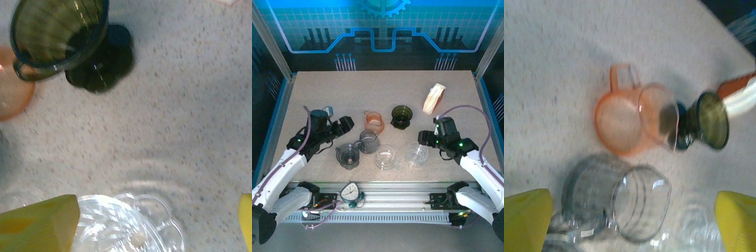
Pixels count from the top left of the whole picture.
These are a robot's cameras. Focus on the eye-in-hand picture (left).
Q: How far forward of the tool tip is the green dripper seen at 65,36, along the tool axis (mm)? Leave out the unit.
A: 188
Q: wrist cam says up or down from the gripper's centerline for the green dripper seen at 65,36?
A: up
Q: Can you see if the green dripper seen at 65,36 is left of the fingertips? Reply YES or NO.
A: YES
